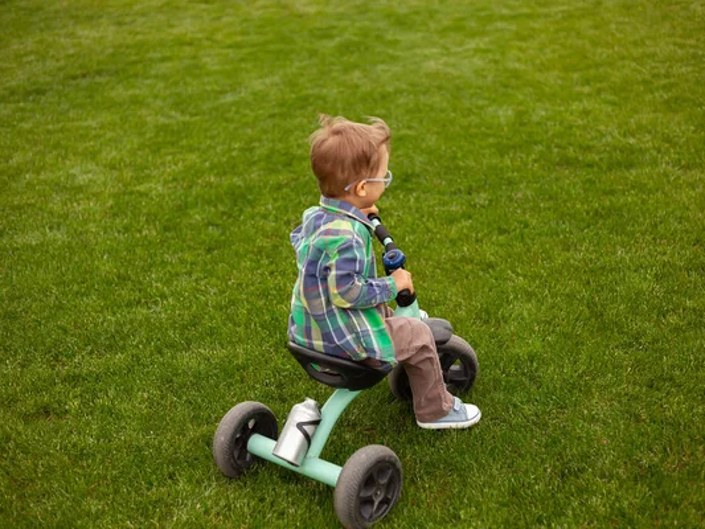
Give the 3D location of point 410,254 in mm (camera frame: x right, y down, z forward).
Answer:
(497, -85, 6255)

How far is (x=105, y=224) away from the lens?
280 inches

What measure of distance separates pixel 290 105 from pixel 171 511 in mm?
7086

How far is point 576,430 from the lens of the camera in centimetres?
407

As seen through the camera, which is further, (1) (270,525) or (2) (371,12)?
(2) (371,12)

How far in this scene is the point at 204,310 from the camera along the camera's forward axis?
5647 mm

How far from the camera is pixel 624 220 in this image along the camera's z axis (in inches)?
248

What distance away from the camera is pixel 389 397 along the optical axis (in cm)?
458

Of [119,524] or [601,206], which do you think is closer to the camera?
[119,524]

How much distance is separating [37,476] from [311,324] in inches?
71.0

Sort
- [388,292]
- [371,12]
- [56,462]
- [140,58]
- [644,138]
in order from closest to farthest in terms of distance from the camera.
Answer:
[388,292] → [56,462] → [644,138] → [140,58] → [371,12]

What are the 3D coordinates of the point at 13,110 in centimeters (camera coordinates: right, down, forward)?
(-471, -214, 1033)

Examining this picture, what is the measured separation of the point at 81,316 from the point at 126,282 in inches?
22.3

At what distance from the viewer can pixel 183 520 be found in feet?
12.1

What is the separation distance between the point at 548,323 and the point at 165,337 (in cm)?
273

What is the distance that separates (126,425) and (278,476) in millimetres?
1105

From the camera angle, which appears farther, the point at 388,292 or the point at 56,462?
the point at 56,462

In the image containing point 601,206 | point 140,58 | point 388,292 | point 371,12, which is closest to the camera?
point 388,292

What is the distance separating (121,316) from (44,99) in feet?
20.8

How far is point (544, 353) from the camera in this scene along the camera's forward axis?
15.8ft

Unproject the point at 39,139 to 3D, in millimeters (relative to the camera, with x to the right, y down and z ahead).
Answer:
(-3904, -1558, 9247)

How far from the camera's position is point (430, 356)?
3.90m

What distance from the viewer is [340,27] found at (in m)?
13.6
